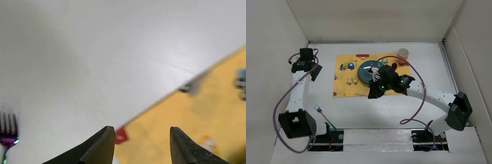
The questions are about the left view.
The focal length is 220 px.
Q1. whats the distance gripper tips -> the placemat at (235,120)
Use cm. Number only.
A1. 26.0

